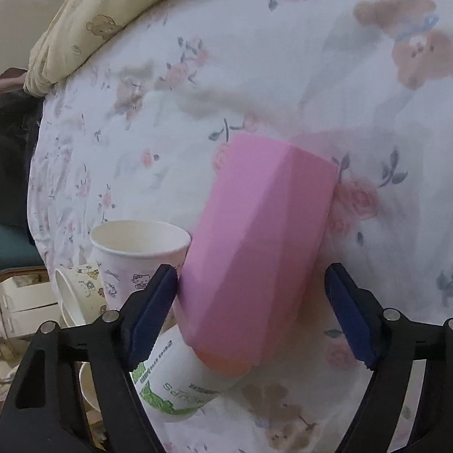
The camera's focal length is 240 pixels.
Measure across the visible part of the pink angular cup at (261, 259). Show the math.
True size ≈ 5.3 cm
Opposite edges: (193, 235), (309, 276)
Size in the image = √((309 - 193)² + (276 - 235)²) = 123 px
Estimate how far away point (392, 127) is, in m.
0.092
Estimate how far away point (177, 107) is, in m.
0.173
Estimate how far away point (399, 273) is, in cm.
9.5
